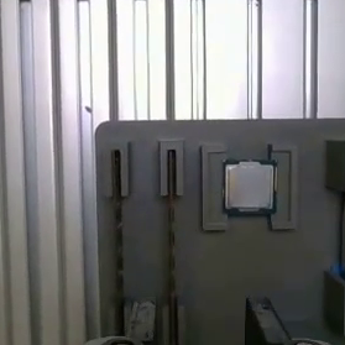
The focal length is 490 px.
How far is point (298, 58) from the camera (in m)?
0.342
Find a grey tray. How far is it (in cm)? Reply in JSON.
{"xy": [140, 152], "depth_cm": 33.6}
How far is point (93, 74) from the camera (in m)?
0.341
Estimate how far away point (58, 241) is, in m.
0.350
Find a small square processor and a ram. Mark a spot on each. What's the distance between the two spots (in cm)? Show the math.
Small square processor: pixel (245, 185), depth: about 33.0 cm
Ram: pixel (171, 245), depth: about 33.9 cm
Gap in the image plane: about 6.5 cm
Depth gap = 33.9 - 33.0 = 0.9 cm
Total distance = sqrt(gap in the image plane^2 + depth gap^2) = sqrt(6.5^2 + 0.9^2) = 6.6 cm
